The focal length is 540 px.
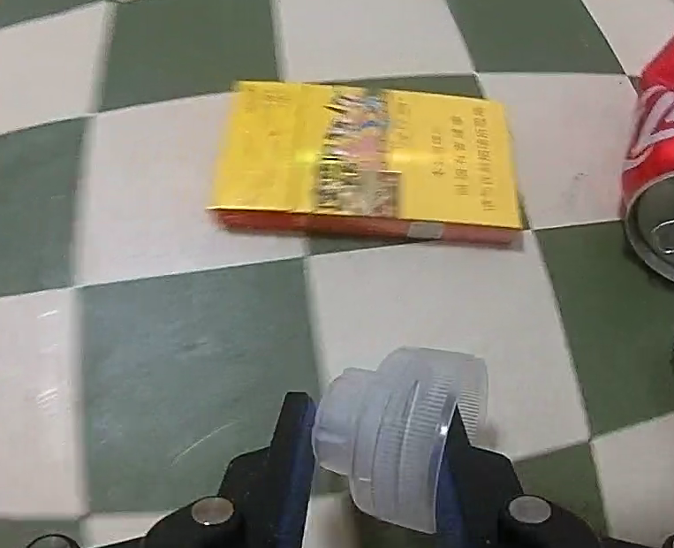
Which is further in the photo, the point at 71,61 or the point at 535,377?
the point at 71,61

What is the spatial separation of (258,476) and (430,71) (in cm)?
18.1

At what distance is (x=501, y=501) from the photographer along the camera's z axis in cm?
7.9

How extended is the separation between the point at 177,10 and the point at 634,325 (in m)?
0.237

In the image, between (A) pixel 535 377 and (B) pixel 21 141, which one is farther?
(B) pixel 21 141

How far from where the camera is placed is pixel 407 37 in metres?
0.221

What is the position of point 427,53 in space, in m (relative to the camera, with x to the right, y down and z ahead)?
(0.038, -0.095, 0.218)

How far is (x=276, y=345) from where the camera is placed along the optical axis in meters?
0.167

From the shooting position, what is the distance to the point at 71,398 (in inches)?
6.19

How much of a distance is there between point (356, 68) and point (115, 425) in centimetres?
16.3

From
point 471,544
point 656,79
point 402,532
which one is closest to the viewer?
point 471,544

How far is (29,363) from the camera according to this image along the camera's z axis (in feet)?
0.528

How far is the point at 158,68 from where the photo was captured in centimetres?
21.1

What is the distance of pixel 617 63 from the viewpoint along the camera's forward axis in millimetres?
224

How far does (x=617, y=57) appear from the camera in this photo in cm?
22.6

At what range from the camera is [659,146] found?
5.84 inches

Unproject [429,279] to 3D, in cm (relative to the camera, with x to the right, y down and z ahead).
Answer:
(3.0, 0.2, 17.6)

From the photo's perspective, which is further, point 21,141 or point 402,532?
point 21,141

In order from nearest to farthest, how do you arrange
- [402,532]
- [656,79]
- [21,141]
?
1. [402,532]
2. [656,79]
3. [21,141]

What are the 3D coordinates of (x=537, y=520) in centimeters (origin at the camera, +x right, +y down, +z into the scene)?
(2.9, 3.6, 7.0)

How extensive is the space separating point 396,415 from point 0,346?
0.459 ft

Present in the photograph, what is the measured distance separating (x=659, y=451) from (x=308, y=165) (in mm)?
155

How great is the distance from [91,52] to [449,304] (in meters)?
0.190
